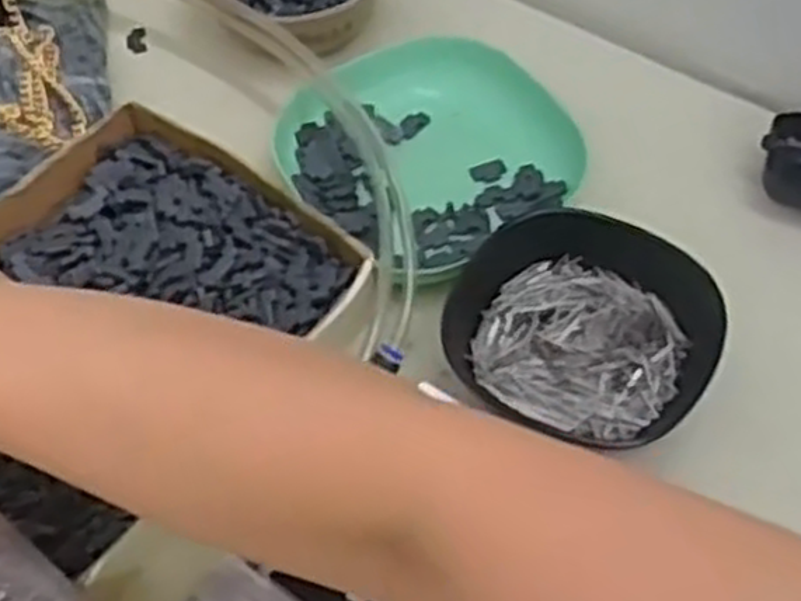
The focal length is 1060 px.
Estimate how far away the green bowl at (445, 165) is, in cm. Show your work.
Opposite edges: (314, 207), (521, 68)
Actual size ≈ 12.6 cm
Size in pixels = √((521 − 314)² + (207 − 68)²) = 249 px
Distance = focal length × actual size ÷ size in pixels = 1060 × 12.6 ÷ 249 = 53.6 cm
